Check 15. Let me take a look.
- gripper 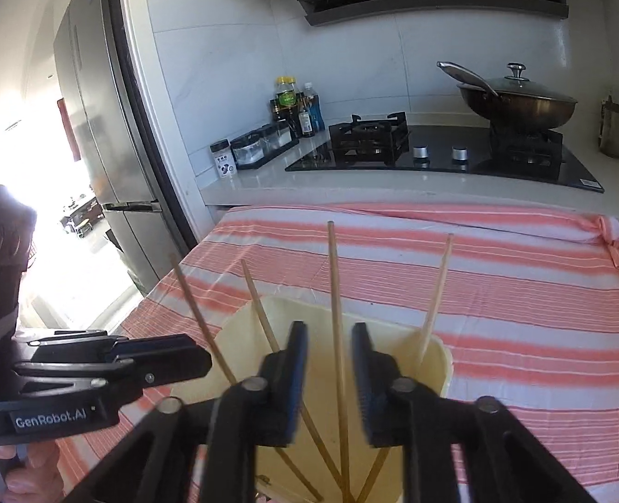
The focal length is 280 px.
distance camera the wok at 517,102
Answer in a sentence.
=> The range from the camera to the wok at 517,102 is 39.3 centimetres.
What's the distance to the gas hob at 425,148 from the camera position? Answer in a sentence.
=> In this image, the depth of the gas hob at 425,148 is roughly 53.4 centimetres.
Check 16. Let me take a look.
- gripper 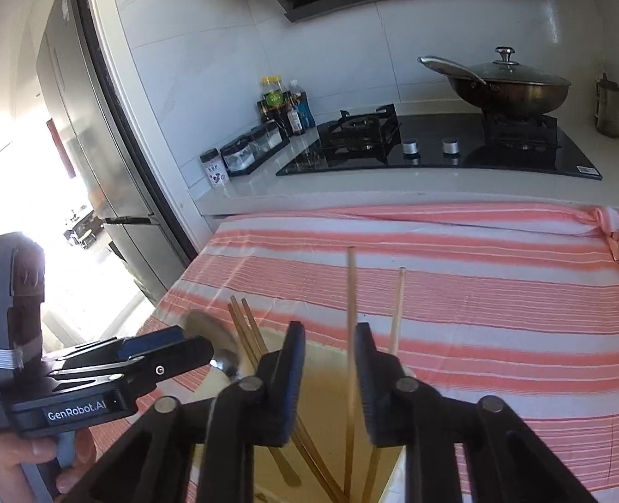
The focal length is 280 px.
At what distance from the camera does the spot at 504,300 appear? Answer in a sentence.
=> From the lens, the spot at 504,300 is about 28.7 centimetres away.
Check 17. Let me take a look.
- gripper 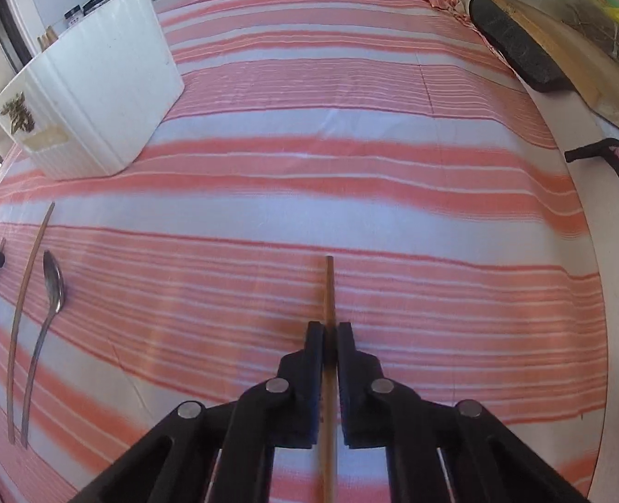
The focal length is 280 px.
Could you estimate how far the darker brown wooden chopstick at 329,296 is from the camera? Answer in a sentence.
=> In camera coordinates, the darker brown wooden chopstick at 329,296 has a depth of 12.6 centimetres.
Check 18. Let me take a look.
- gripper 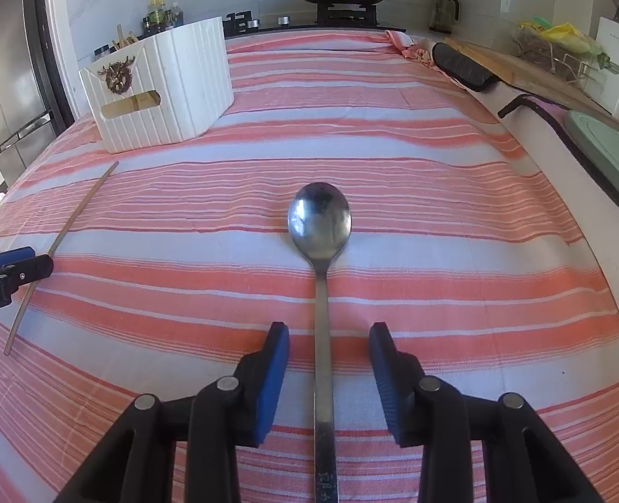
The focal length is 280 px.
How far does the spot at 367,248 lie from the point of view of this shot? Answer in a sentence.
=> The camera sees the spot at 367,248 at a depth of 15.4 centimetres.
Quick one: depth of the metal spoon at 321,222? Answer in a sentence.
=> The camera is separated from the metal spoon at 321,222 by 14.8 centimetres.
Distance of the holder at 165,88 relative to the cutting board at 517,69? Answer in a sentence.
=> distance from the cutting board at 517,69 to the holder at 165,88 is roughly 40.3 centimetres
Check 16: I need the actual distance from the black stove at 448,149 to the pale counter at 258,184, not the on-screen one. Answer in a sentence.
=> Measured point to point, the black stove at 448,149 and the pale counter at 258,184 are 44.9 centimetres apart.
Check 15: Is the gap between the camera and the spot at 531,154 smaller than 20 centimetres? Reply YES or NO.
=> NO.
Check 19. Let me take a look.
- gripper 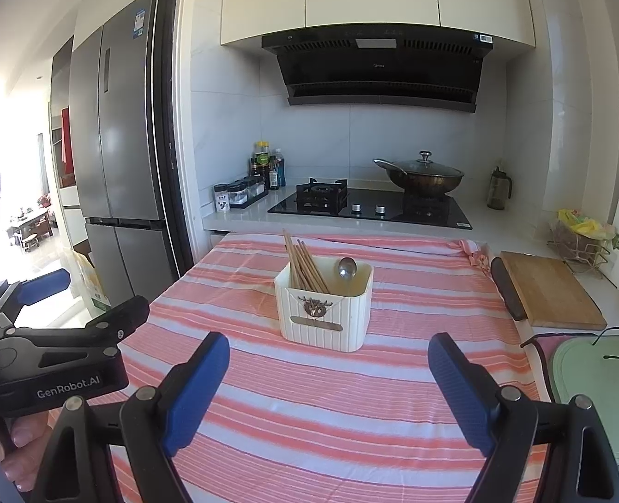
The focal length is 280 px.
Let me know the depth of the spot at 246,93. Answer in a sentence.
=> The distance from the camera to the spot at 246,93 is 119.8 centimetres.
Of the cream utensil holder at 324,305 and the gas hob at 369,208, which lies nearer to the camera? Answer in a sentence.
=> Comparing how far the cream utensil holder at 324,305 and the gas hob at 369,208 are from the camera, the nearer is the cream utensil holder.
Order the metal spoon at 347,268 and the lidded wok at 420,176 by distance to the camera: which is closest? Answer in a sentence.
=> Of the metal spoon at 347,268 and the lidded wok at 420,176, the one in front from the camera's view is the metal spoon.
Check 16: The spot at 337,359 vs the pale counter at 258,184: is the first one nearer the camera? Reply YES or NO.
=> YES.
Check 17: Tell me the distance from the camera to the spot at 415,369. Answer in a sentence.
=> Measured from the camera, the spot at 415,369 is 11.0 centimetres away.
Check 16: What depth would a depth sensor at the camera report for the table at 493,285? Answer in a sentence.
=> The camera sees the table at 493,285 at a depth of 30.9 centimetres.
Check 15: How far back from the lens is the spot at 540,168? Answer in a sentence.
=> As far as I can tell, the spot at 540,168 is 43.1 centimetres from the camera.
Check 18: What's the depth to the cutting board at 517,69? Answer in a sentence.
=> The photo places the cutting board at 517,69 at a depth of 22.8 centimetres.
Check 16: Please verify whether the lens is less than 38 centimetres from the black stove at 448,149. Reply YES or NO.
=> NO.
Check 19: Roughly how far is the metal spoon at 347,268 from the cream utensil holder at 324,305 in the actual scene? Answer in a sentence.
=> As the crow flies, the metal spoon at 347,268 to the cream utensil holder at 324,305 is 11.6 centimetres.
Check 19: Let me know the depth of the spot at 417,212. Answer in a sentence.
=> As far as I can tell, the spot at 417,212 is 99.4 centimetres from the camera.
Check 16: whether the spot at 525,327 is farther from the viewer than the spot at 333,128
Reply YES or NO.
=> NO.
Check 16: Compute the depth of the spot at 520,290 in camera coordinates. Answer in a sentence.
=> The depth of the spot at 520,290 is 28.7 centimetres.
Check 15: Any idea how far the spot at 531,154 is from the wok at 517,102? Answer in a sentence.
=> The 3D distance between the spot at 531,154 and the wok at 517,102 comes to 13.9 centimetres.
